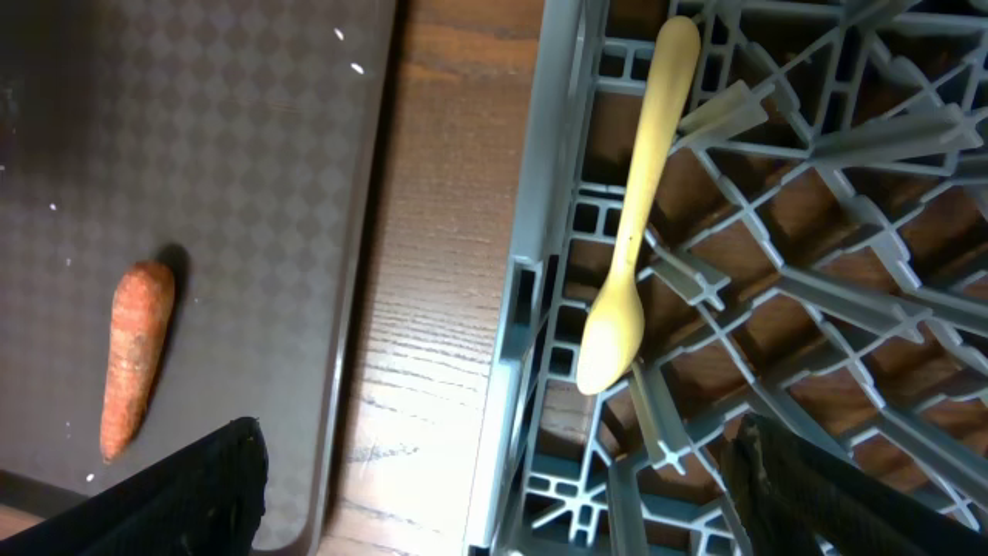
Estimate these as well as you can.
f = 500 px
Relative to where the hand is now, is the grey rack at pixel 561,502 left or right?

I'd say right.

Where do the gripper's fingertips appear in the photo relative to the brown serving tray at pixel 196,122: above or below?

In the photo, the gripper's fingertips are below the brown serving tray at pixel 196,122.

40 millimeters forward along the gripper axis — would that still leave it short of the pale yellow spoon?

Yes

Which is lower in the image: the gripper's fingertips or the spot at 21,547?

In the image, the spot at 21,547 appears lower than the gripper's fingertips.

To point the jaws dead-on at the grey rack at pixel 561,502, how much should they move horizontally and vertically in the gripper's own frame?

To center the grey rack at pixel 561,502 on the tool axis, the gripper moves 35 millimeters right and 133 millimeters down.

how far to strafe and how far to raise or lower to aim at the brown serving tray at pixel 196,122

156 millimeters left and 36 millimeters up to line up with the brown serving tray.

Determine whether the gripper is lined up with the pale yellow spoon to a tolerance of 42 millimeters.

No

